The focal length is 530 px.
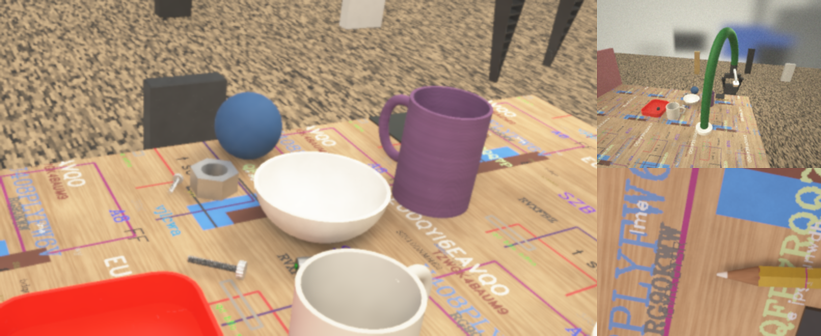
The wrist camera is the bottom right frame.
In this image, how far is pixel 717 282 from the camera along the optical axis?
0.708 feet

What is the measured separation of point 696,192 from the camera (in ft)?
0.648

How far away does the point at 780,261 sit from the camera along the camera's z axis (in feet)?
0.688

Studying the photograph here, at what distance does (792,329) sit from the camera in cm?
22.5
